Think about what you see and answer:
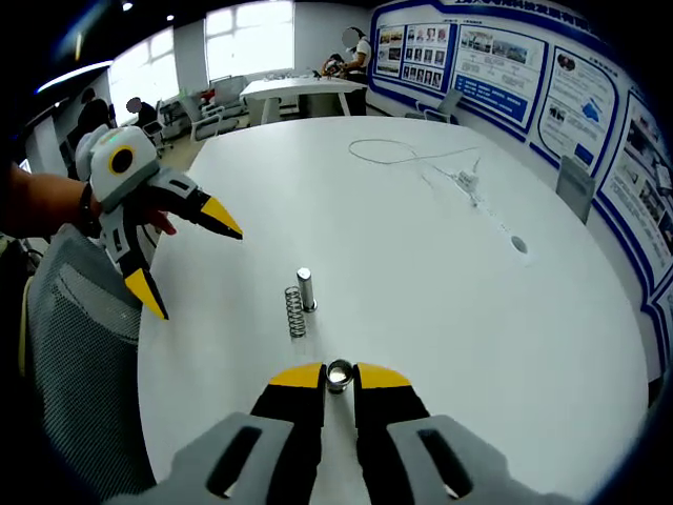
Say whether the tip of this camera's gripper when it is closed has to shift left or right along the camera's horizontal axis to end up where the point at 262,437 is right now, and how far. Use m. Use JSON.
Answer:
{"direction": "left", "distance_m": 0.026}

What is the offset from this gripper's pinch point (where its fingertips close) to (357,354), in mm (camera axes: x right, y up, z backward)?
(12, -25, -68)

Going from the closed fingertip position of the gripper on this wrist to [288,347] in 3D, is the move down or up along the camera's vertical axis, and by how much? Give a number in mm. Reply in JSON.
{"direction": "down", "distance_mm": 20}

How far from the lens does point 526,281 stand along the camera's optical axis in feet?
0.83

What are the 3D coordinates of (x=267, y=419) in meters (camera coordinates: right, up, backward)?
(-0.022, -0.048, -0.053)

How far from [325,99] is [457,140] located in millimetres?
2170

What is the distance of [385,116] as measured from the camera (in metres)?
3.37

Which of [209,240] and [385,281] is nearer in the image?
[385,281]

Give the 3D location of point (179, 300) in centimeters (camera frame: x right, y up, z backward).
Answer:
(-19.6, -4.8, -21.5)

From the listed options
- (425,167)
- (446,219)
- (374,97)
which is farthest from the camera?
(374,97)

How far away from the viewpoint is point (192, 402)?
14.6 cm

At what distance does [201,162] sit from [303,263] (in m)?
0.45

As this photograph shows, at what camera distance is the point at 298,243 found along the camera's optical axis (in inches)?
10.99

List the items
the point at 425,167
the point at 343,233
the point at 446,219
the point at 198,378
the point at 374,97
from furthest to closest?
the point at 374,97
the point at 425,167
the point at 446,219
the point at 343,233
the point at 198,378

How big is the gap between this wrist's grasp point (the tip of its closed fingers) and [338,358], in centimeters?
7.2

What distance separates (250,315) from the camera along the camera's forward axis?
0.21 meters

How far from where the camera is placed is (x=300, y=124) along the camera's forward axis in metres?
0.61

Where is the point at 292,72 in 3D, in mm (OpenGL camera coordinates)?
(-859, 3417, -2874)

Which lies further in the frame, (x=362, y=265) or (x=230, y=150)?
(x=230, y=150)

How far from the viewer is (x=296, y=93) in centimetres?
154.0

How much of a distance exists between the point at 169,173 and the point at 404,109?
3695mm

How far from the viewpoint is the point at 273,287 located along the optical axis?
23.6cm

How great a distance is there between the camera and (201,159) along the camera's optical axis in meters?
0.47

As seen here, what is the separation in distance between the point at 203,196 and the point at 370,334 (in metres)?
0.21

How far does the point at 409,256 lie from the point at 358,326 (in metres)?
0.12

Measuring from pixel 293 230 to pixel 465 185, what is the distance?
0.34 metres
